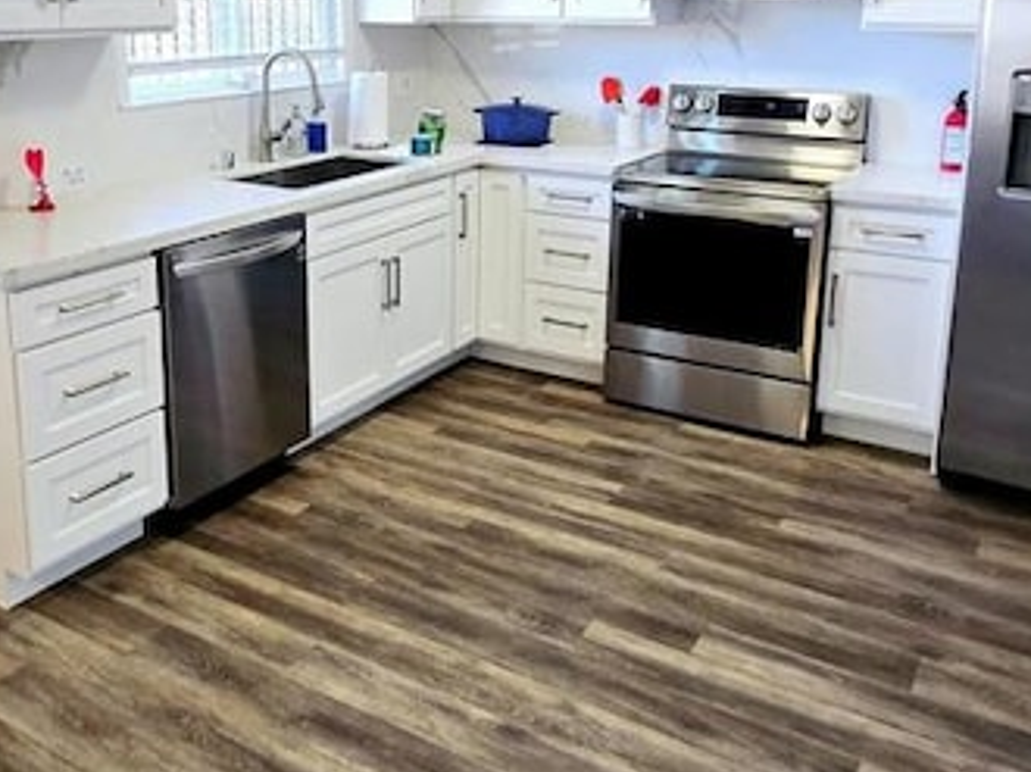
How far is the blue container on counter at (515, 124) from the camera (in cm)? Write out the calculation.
Edges: (476, 116), (554, 116)
True size ~ 33.8 cm
Size in pixels = 554 - 476 = 78 px
Focal length ~ 1070 px
Depth = focal length * true size / size in pixels = 1070 * 33.8 / 78 = 463.7 cm
